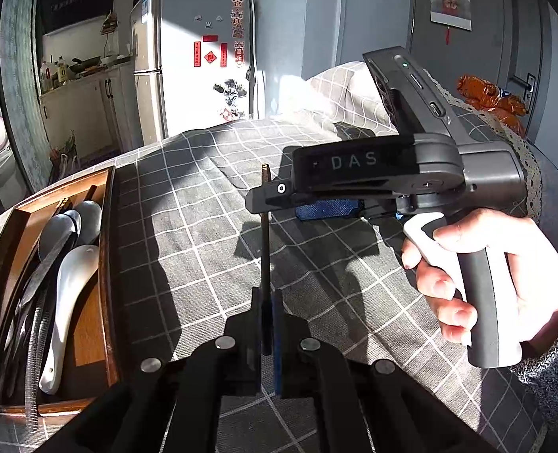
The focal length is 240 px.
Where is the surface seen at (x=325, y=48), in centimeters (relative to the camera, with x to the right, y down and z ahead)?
(17.7, -65.2, 70.6)

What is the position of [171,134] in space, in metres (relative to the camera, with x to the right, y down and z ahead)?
(-0.384, -0.339, 0.781)

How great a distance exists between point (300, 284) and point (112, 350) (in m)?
0.136

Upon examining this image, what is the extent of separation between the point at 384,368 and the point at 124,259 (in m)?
0.204

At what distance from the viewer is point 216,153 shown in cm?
33.5

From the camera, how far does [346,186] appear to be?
11.1 centimetres

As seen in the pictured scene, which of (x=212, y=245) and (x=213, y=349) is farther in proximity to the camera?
(x=212, y=245)

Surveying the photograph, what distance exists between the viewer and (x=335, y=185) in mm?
109

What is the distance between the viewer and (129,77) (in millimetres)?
821

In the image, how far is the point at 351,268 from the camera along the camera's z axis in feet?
0.628

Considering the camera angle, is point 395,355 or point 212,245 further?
point 212,245

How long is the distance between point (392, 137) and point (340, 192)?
4.2 cm

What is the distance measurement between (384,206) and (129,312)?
0.212 meters

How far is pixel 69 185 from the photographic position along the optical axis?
0.223 m

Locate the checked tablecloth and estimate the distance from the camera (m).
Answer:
[188,217], 0.227 m

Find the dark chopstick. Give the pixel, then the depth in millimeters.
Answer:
[265,245], 150 millimeters

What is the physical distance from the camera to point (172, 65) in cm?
62.7

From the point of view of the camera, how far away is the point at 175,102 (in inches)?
28.23

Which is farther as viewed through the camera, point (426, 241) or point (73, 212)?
point (73, 212)
